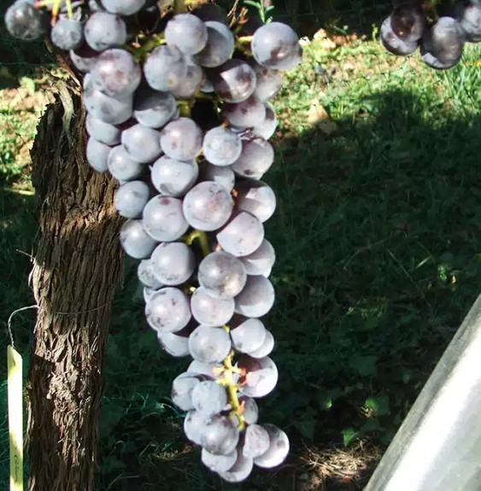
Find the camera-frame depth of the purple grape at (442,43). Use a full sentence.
The purple grape at (442,43) is at a depth of 51.7 centimetres.
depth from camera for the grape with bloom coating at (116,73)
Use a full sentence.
The grape with bloom coating at (116,73) sits 46.4 centimetres from the camera.
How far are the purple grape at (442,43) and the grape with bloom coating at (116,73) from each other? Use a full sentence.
Between the purple grape at (442,43) and the grape with bloom coating at (116,73), the distance is 14.3 centimetres.
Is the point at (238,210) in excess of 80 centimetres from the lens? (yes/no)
No.
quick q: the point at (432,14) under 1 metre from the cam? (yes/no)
Yes.
